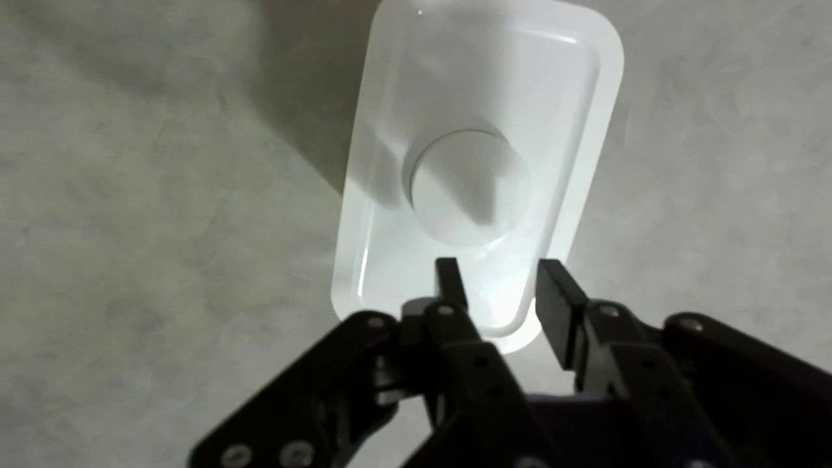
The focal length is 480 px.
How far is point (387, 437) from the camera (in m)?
0.447
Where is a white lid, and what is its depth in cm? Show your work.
Pixel: (403, 266)
Endpoints: (351, 139), (588, 189)
Size in the image = √((588 - 351)² + (189 - 139)²) = 242 px
Physical size ≈ 11.0 cm
Depth = focal length × physical size / size in the image = 480 × 11.0 / 242 = 21.8 cm
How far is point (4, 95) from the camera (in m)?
0.336
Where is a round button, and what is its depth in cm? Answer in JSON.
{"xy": [470, 194], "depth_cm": 20.5}
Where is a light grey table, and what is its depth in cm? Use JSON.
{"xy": [162, 227], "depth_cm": 37.3}
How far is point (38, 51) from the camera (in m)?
0.329
